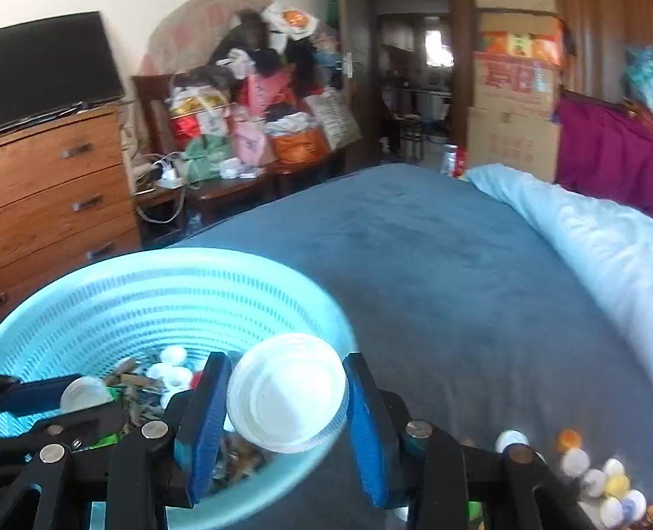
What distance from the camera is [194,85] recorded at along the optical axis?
1325mm

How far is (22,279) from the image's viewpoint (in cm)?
80.8

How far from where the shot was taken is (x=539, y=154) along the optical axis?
125.1 cm

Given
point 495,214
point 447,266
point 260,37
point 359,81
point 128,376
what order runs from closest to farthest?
1. point 128,376
2. point 447,266
3. point 495,214
4. point 260,37
5. point 359,81

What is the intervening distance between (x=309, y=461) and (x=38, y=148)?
1.129m

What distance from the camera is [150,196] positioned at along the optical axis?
119.3 centimetres

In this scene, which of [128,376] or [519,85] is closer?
[128,376]

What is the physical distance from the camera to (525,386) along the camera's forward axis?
369mm

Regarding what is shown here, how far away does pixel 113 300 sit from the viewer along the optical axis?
36.7 centimetres

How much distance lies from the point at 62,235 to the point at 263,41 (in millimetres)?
1325

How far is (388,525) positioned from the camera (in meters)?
0.224

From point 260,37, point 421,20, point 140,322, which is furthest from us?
point 421,20

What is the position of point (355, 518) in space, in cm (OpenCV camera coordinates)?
(3.0, 20.6, 23.3)

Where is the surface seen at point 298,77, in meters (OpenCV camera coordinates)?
(-0.128, -1.040, 1.748)

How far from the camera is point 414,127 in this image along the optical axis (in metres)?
3.707

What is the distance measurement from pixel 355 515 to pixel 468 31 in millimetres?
1976

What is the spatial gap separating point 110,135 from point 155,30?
74.3 centimetres

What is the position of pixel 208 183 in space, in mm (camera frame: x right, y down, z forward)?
(-490, -348, 1392)

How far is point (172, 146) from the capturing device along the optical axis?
54.77 inches

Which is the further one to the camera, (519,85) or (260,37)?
(260,37)

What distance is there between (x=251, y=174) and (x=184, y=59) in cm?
71.8

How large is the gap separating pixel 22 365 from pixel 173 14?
1749 millimetres

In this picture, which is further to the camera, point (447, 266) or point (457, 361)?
point (447, 266)
